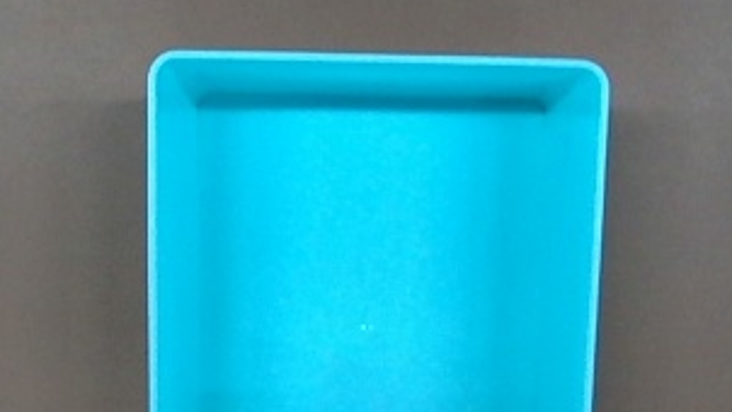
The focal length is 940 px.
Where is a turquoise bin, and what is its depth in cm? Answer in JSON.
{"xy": [376, 224], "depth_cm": 58.9}
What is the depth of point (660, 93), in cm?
58.0
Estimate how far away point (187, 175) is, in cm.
55.9
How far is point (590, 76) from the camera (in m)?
0.475
